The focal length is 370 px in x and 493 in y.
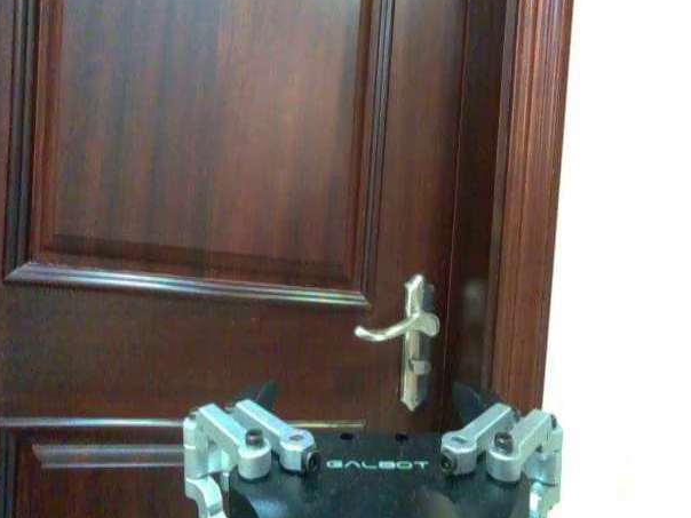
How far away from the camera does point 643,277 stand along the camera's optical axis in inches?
19.93

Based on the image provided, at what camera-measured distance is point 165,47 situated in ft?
1.60

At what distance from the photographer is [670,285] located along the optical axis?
51.7cm

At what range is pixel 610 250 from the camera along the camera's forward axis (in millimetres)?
493

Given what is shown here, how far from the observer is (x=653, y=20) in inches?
19.60

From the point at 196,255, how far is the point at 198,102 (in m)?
0.15

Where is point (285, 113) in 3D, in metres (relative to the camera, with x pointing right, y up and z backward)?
(-0.083, 0.150, -0.517)

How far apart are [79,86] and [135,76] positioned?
0.07m

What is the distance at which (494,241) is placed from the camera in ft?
1.56

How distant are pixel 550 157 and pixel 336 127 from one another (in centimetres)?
27.9

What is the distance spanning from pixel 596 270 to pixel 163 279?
1.865 feet

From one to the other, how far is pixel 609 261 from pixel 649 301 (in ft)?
0.27

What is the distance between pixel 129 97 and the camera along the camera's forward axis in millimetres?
480

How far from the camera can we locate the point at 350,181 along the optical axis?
534mm

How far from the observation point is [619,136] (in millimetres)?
492

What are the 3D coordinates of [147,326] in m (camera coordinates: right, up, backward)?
(-0.255, -0.065, -0.478)

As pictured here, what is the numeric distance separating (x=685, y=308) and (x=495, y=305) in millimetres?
301

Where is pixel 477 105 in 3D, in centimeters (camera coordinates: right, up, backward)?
(18.6, 16.1, -52.6)
